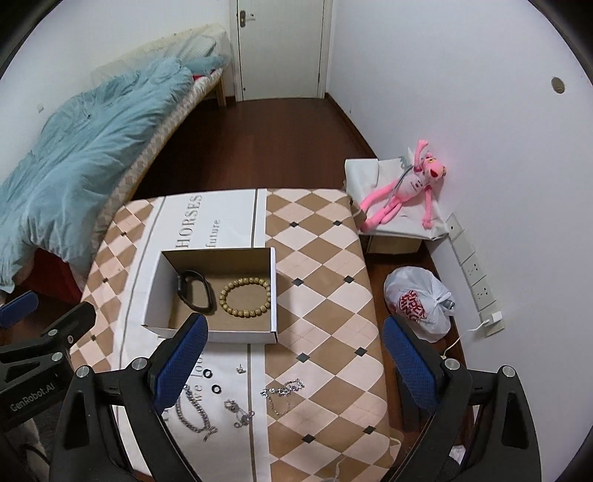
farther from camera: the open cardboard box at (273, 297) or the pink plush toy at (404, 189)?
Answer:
The pink plush toy.
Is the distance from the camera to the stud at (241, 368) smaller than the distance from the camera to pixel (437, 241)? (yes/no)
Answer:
Yes
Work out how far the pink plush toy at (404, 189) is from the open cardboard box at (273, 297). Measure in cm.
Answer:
My estimate is 73.9 cm.
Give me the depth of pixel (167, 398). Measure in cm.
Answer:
The camera is 6.2 cm from pixel (167, 398).
